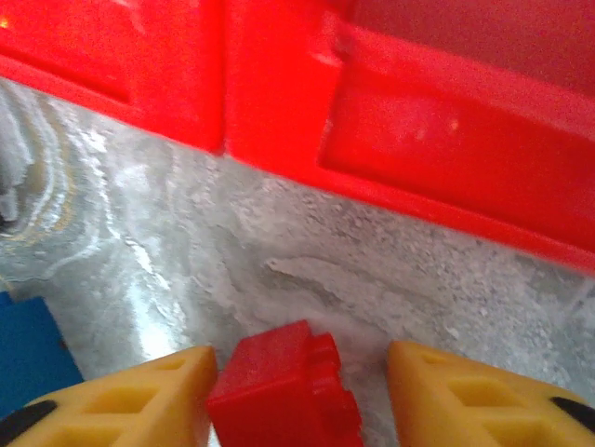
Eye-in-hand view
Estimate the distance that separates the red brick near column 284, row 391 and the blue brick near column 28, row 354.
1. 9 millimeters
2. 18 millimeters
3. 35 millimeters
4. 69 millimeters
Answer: 4
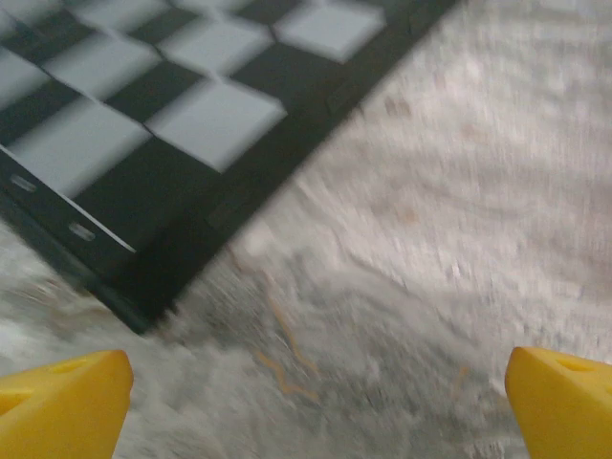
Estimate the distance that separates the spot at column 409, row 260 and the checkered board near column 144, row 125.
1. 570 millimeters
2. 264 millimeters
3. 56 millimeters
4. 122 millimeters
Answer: 4
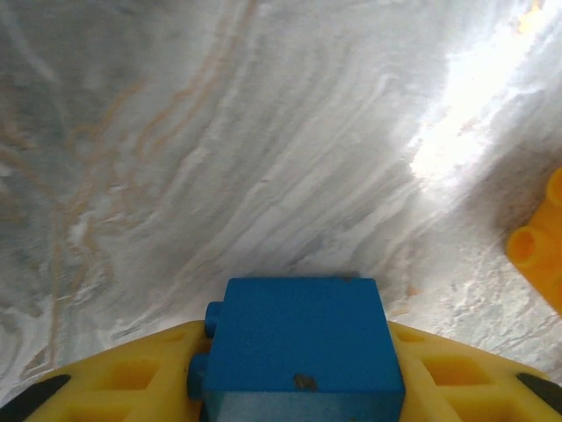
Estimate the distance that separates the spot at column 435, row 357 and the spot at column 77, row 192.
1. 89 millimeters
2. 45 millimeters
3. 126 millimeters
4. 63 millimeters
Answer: 1
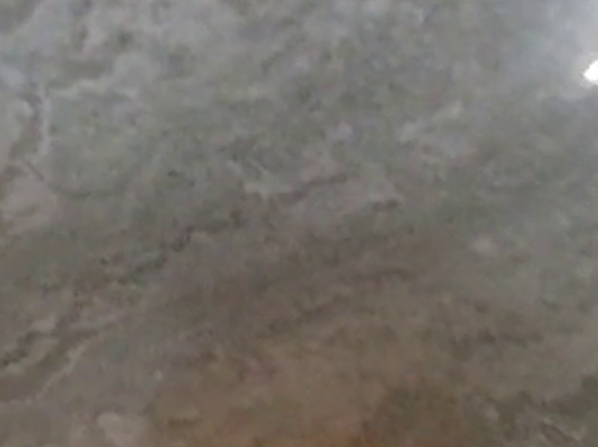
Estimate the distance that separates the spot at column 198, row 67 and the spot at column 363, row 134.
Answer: 13 millimeters.
